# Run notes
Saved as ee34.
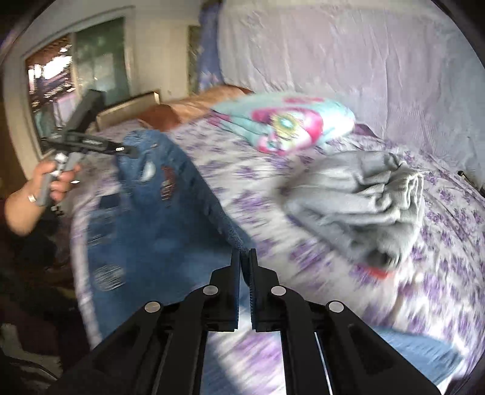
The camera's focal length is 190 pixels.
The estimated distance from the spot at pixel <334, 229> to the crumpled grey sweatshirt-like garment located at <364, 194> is 7.2 centimetres.
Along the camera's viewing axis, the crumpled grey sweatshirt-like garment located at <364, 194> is 23.9 centimetres out.
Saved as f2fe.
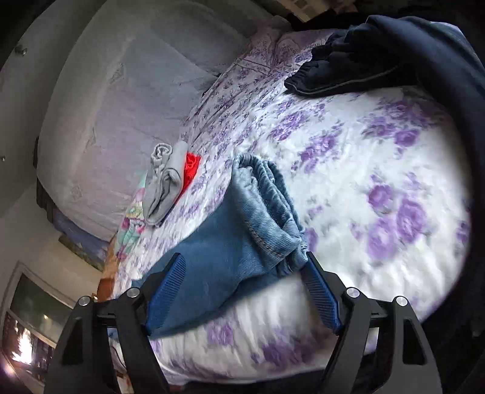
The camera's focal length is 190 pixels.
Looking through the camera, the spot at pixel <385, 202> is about 8.3 centimetres away.
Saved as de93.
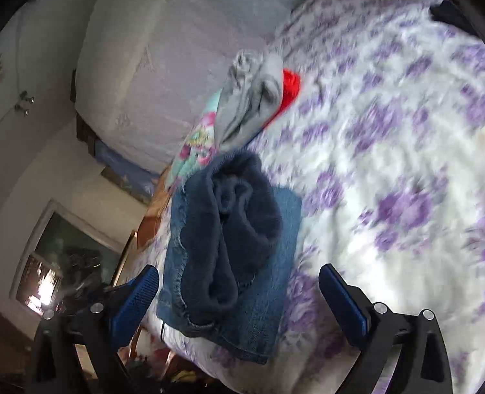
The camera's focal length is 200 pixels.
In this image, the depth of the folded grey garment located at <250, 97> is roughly 36.2 centimetres.
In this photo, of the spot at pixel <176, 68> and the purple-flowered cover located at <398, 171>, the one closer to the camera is the purple-flowered cover located at <398, 171>.
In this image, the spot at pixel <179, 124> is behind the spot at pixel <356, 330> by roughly 99.9 centimetres.
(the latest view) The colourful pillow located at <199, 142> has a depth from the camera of 64.7 centimetres.
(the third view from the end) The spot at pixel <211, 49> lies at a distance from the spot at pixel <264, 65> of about 65.0 centimetres.
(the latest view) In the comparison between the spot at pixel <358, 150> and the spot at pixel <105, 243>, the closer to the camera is the spot at pixel <358, 150>.
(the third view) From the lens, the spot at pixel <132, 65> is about 77.3 centimetres away.
